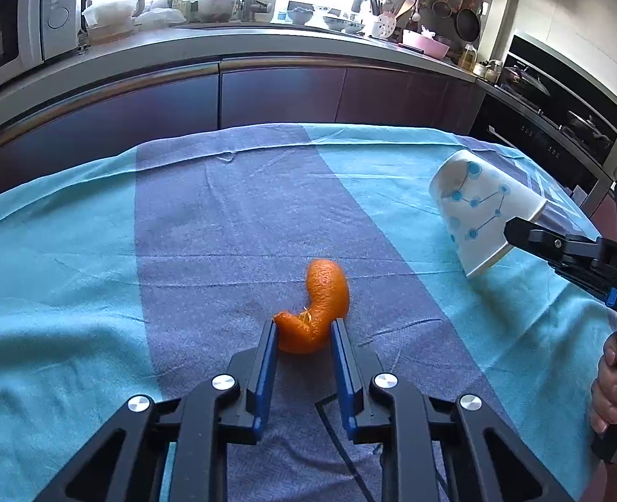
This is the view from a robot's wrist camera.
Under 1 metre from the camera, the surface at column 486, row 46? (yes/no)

no

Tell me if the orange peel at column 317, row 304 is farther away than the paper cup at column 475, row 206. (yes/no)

no

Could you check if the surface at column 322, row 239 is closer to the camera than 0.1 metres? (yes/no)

no

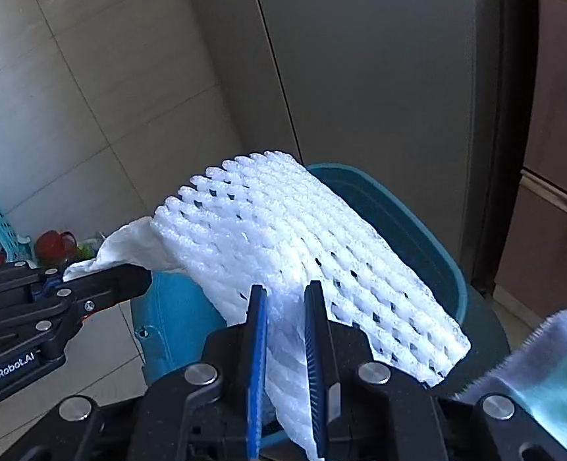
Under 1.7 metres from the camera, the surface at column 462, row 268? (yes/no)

yes

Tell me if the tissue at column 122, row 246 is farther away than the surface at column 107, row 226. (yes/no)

no

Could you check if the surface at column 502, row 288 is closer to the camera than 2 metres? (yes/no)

yes

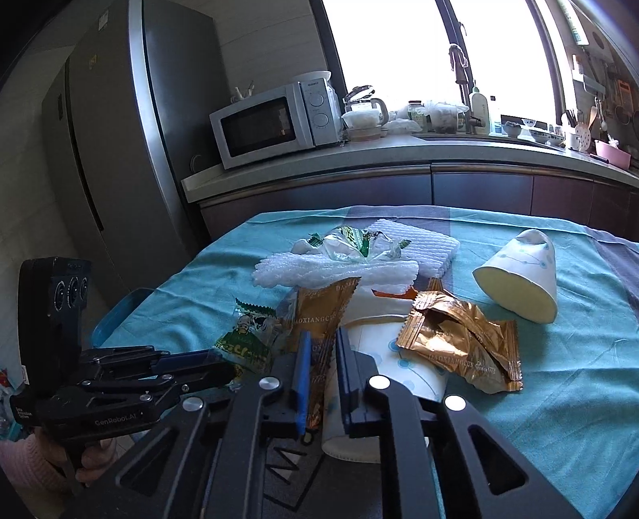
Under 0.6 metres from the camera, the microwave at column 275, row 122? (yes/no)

no

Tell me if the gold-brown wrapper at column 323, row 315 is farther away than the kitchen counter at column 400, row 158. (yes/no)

no

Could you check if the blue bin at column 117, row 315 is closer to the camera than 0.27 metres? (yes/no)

no

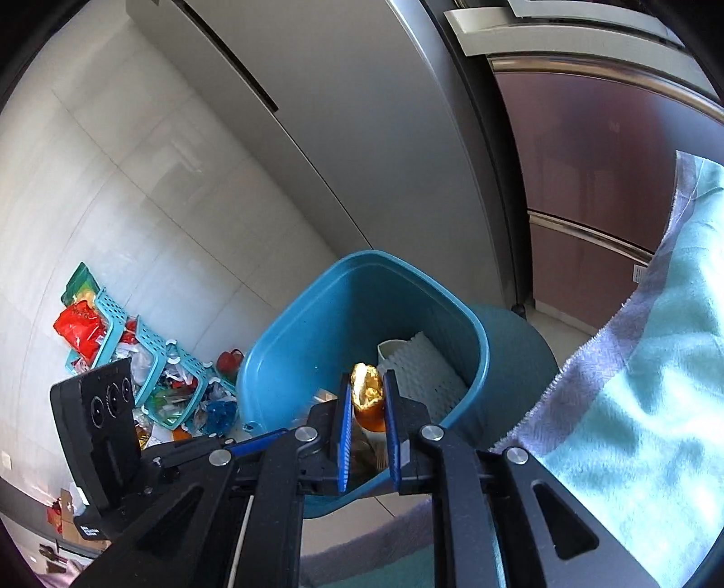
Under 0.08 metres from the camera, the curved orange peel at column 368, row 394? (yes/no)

no

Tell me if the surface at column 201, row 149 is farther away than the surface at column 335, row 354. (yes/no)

yes

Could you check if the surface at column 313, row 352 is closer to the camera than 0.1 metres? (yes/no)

no

